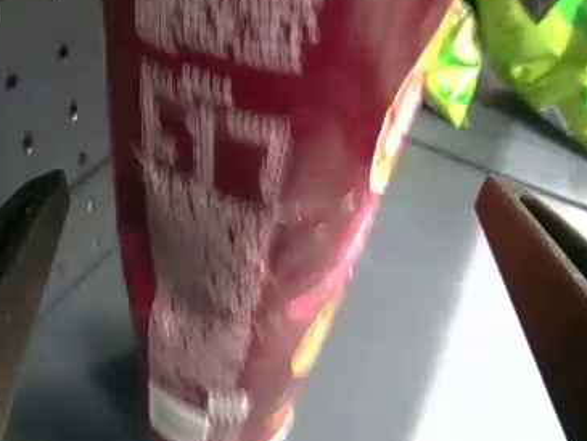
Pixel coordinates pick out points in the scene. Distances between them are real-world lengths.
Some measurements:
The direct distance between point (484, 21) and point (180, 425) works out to 31.6 cm.
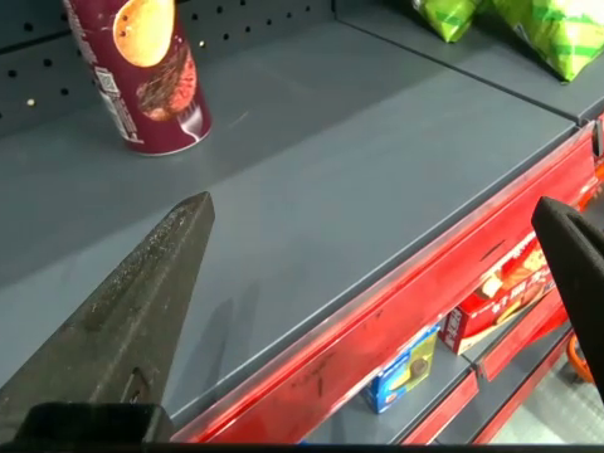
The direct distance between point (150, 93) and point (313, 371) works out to 19.3 cm.
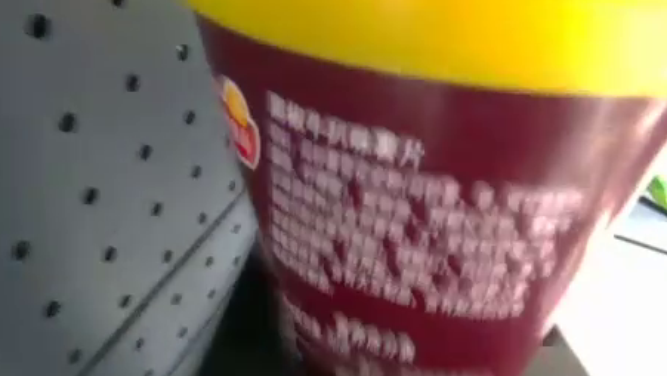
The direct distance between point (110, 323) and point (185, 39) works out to 9.4 cm.
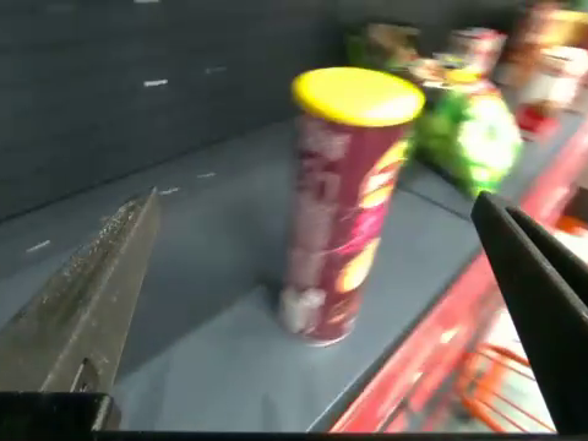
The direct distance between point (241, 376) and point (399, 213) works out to 28.4 cm.
